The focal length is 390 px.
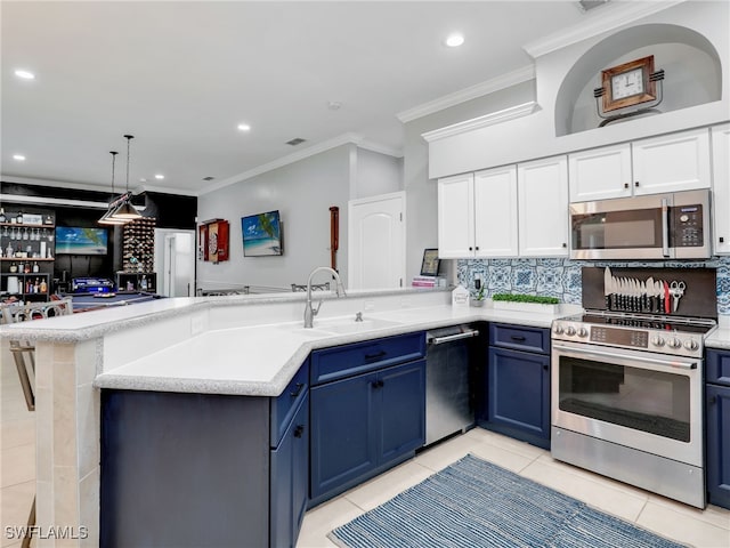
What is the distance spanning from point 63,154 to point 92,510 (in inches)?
256

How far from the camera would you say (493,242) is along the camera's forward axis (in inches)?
133

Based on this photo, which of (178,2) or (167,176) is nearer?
(178,2)

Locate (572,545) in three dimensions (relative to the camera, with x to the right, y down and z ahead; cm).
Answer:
(97, 127, 183)

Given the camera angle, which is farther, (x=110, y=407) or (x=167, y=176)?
(x=167, y=176)

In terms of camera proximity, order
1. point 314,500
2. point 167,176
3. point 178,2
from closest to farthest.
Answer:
point 314,500 < point 178,2 < point 167,176

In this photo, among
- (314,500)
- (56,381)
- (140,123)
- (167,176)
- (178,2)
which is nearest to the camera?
(56,381)

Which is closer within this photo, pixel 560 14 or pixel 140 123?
pixel 560 14

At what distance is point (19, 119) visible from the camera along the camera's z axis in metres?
4.63

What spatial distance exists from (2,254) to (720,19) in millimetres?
10329

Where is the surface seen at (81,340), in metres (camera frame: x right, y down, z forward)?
(-0.97, 0.23, 1.33)

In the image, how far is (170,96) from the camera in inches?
159

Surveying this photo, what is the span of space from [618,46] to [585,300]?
6.28 feet

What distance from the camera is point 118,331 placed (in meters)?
1.51

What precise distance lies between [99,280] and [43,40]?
20.5ft

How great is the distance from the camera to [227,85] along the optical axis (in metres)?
3.77

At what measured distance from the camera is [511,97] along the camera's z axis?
3.59 meters

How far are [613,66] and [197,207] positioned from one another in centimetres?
823

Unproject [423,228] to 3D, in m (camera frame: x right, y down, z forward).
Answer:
(0.64, -0.49, 4.25)

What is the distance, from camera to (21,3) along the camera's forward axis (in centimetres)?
261

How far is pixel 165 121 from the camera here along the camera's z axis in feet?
15.5

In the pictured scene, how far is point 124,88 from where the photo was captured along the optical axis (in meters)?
3.84

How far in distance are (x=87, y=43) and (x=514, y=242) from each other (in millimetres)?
3764
